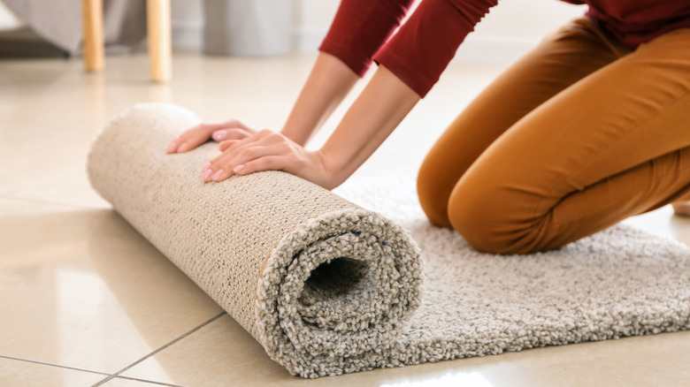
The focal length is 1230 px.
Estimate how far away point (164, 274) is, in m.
2.084
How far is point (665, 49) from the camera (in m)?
2.161
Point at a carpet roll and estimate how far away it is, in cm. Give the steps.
Position in the image: (263, 246)
Edge pixels: (95, 140), (403, 331)
Span in pixels = √((403 - 95)² + (331 - 140)²) = 362 px
Real span ≈ 52.0 cm
Depth = focal length · real span / span in pixels = 1230 · 52.0 / 362 = 176.7 cm
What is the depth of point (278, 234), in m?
1.712
